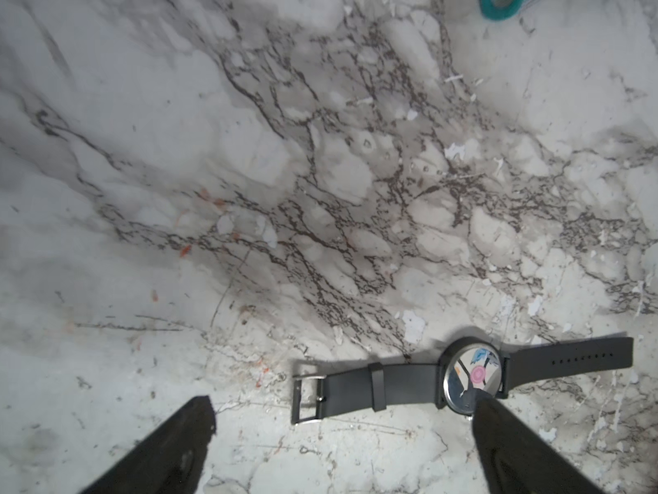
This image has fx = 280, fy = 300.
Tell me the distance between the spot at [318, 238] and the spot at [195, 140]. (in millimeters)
Approx. 66 millimeters.
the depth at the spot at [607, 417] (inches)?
Approx. 7.3 inches.
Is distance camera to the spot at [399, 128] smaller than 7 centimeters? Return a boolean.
False
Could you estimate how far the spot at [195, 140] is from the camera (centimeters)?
Approx. 12.1 centimeters.
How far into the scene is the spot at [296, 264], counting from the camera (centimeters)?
Approx. 13.4 centimeters.
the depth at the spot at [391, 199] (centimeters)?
Approx. 14.1 centimeters.
